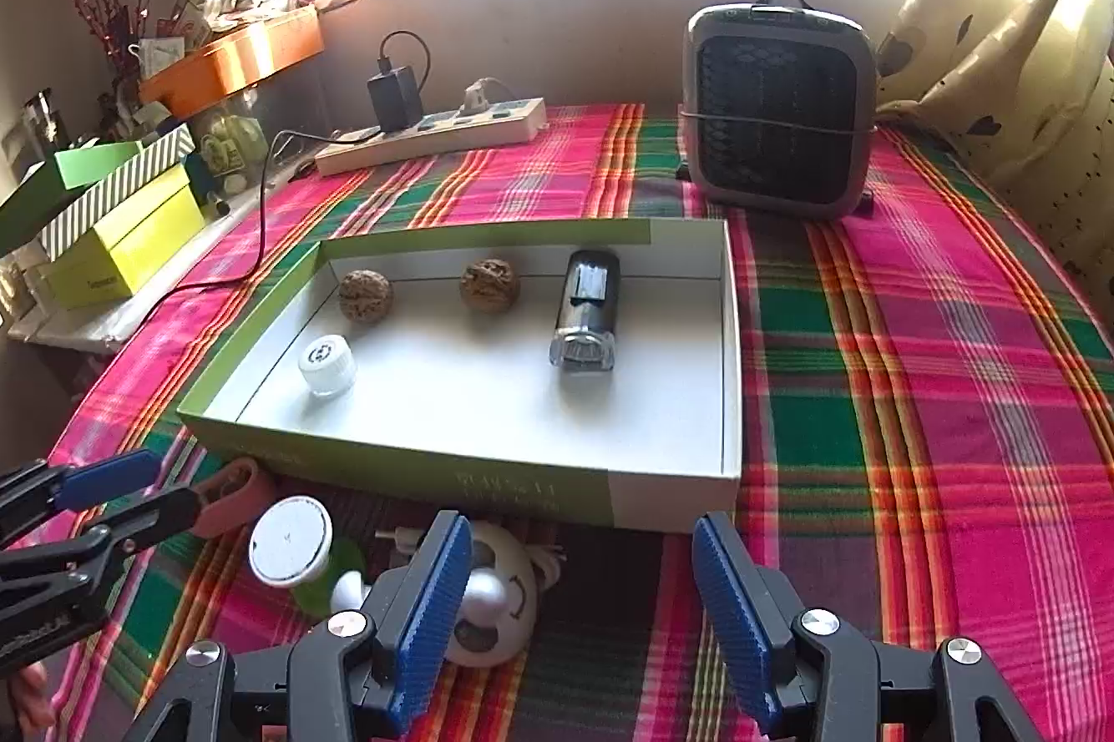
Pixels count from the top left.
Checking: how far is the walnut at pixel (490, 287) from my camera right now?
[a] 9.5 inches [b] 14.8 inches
a
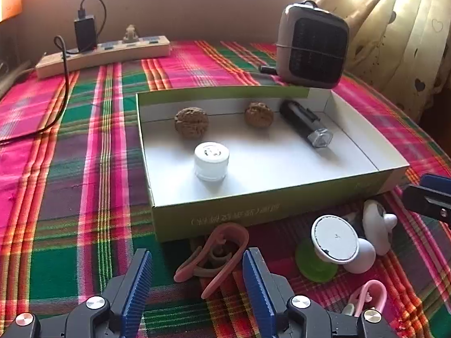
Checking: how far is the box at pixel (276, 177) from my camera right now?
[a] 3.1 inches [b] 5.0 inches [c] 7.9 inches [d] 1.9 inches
c
